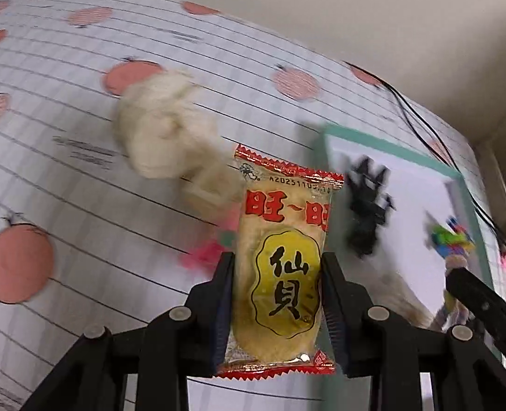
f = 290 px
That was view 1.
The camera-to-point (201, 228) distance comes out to 21.6 centimeters.
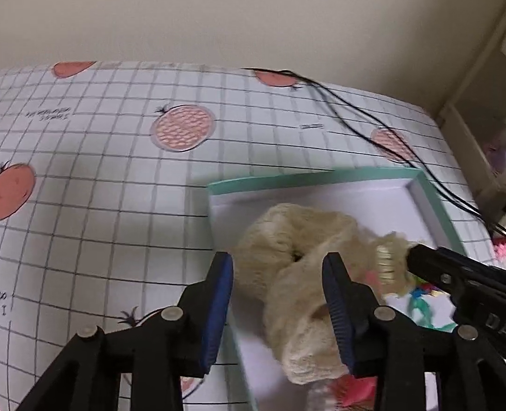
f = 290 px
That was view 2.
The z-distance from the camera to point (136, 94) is 29.7 centimeters.
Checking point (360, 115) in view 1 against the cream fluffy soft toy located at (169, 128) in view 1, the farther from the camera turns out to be point (360, 115) in view 1.
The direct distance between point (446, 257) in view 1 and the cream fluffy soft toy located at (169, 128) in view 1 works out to 31.3 centimeters.
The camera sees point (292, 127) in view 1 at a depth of 29.7 centimeters.
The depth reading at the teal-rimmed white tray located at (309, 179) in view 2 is 24.4 centimeters.
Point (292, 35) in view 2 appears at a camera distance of 35.6 centimeters.
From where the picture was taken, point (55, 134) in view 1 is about 20.9 centimeters away.
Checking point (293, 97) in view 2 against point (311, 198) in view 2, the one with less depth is point (311, 198) in view 2.
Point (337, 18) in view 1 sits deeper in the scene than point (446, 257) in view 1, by 11.9 centimeters.
